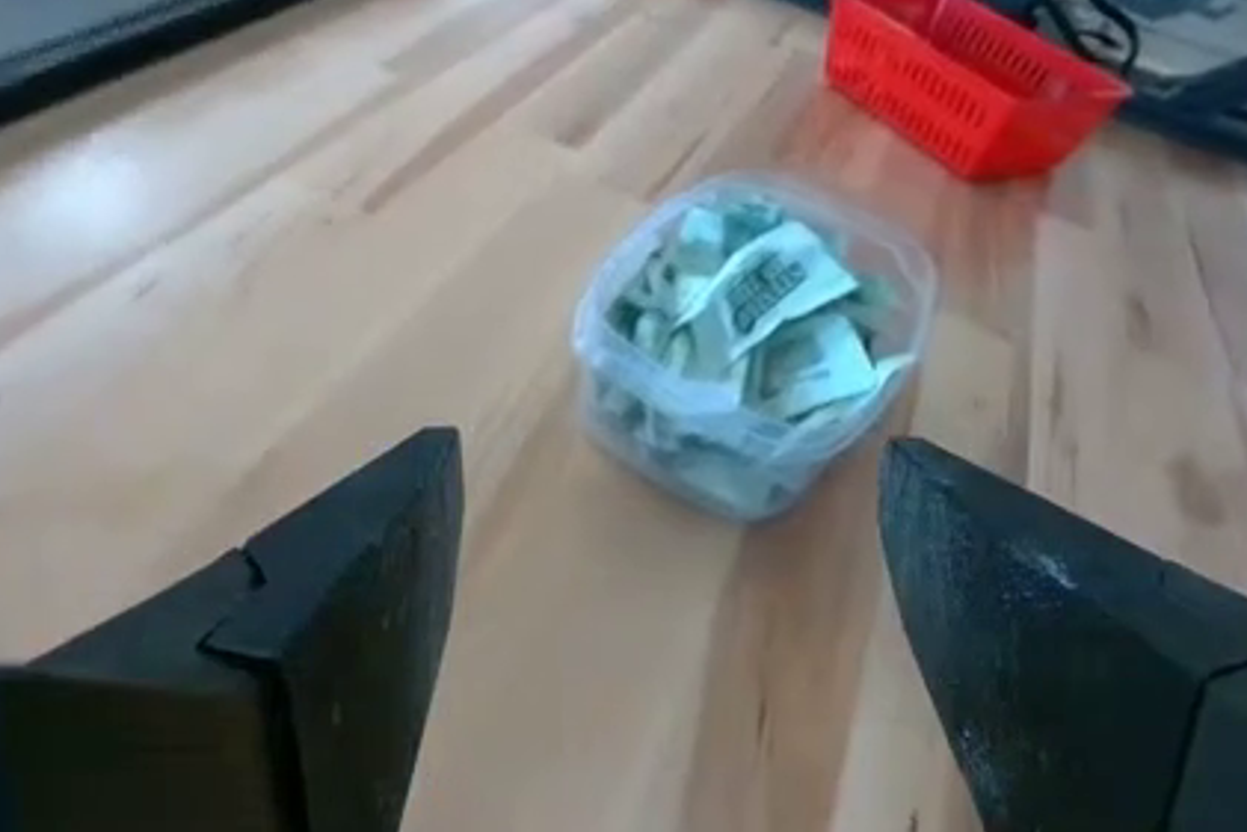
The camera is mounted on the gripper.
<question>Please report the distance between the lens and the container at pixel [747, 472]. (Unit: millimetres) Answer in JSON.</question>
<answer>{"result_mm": 292}</answer>
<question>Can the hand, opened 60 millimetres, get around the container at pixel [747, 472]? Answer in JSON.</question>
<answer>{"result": false}</answer>
